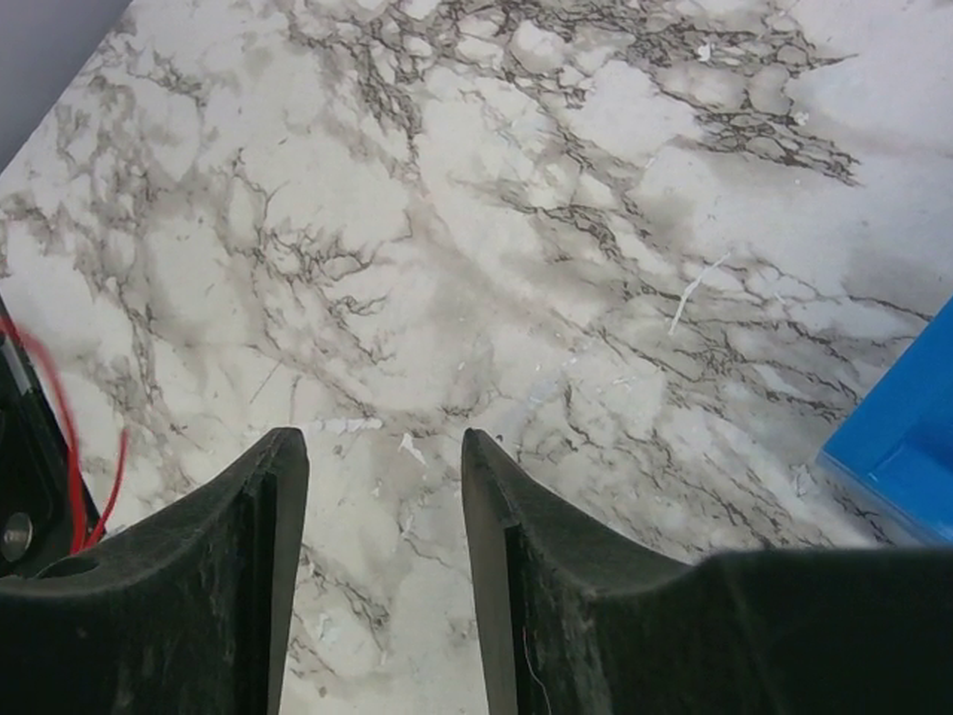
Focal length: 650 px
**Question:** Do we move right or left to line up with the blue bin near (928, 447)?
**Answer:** right

